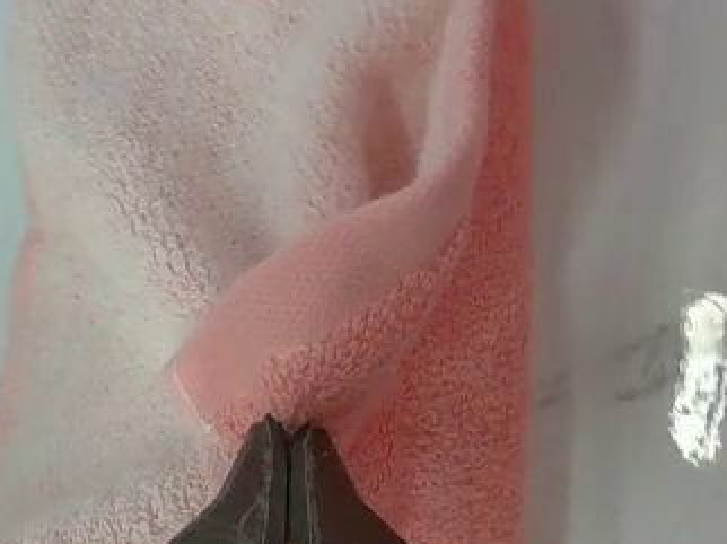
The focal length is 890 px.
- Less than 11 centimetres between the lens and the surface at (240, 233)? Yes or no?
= no
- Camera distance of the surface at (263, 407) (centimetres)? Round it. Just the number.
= 15
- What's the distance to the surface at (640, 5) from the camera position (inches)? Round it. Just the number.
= 7
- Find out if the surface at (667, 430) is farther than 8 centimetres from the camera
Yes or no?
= yes
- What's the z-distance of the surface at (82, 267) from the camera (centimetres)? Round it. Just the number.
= 20
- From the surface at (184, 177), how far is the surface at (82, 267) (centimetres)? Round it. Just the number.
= 4
